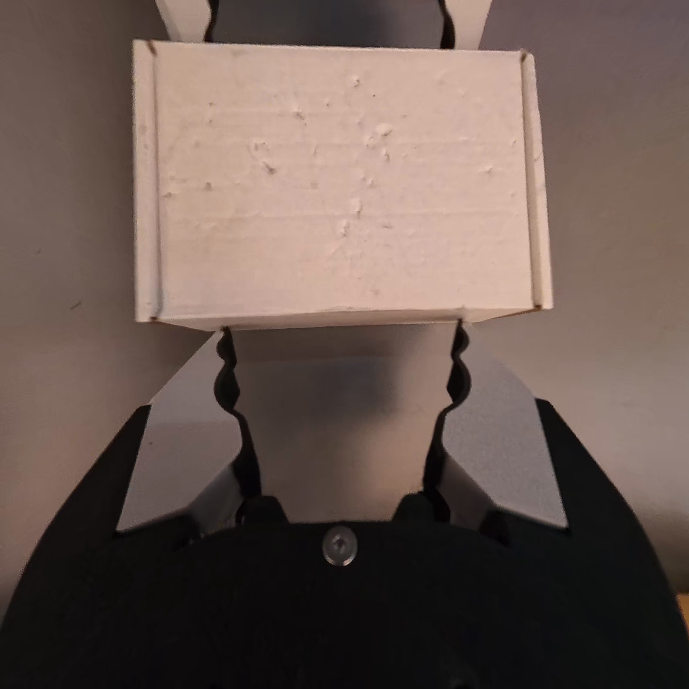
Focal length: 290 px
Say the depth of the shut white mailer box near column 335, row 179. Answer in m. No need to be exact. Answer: 0.11 meters
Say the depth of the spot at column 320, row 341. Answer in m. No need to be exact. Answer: 0.16 meters
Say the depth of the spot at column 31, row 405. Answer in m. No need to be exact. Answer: 0.15 meters
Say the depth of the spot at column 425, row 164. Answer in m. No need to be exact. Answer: 0.11 meters
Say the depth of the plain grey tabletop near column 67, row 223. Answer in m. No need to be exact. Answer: 0.15 meters
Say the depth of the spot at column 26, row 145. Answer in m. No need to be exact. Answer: 0.15 meters
